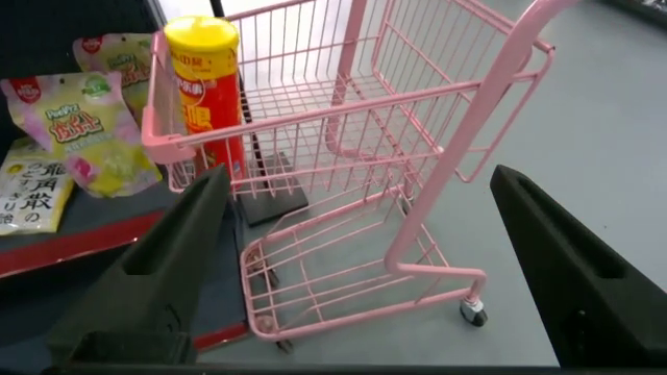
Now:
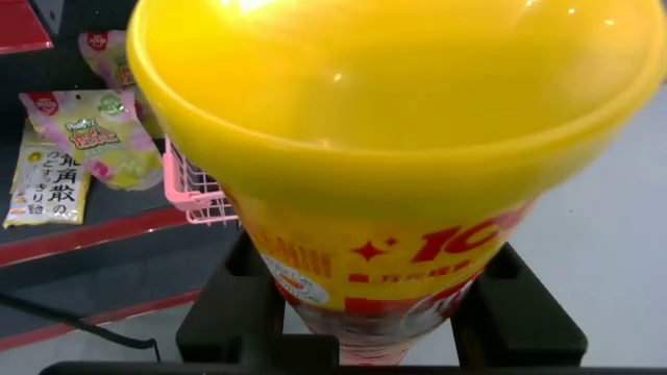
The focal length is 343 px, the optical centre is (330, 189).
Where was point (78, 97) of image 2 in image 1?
[62, 81]
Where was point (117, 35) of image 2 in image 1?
[111, 38]
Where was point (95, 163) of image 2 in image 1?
[76, 160]
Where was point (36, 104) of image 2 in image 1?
[18, 92]
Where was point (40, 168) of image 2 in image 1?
[18, 178]
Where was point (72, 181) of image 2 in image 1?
[51, 189]
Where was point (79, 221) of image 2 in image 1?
[53, 230]
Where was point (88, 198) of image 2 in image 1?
[66, 208]
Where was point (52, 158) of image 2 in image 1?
[33, 169]
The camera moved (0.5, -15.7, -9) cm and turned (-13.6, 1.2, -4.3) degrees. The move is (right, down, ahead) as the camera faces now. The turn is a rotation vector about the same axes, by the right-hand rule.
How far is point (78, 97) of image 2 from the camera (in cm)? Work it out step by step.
In image 1: (62, 81)
Lens distortion: small
Corrected for the turn = (62, 81) rotated by (13.6, -1.2, 4.3) degrees = (29, -45)
Shift in y = -45 - 97 = -142 px
Pixels from centre = -45 - 189 = -234 px
Depth = (focal length · move down - pixels from centre · move ahead) / shift = (343 · (-15.7) - (-234) · (-9)) / (-142) = (-5385.1 - 2106) / (-142) = -7491.1 / (-142) = 52.8 cm
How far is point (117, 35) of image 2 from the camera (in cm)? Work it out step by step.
In image 1: (111, 38)
Lens distortion: small
Corrected for the turn = (111, 38) rotated by (13.6, -1.2, 4.3) degrees = (82, -97)
Shift in y = -97 - 35 = -132 px
Pixels from centre = -97 - 189 = -286 px
Depth = (focal length · move down - pixels from centre · move ahead) / shift = (343 · (-15.7) - (-286) · (-9)) / (-132) = (-5385.1 - 2574) / (-132) = -7959.1 / (-132) = 60.3 cm
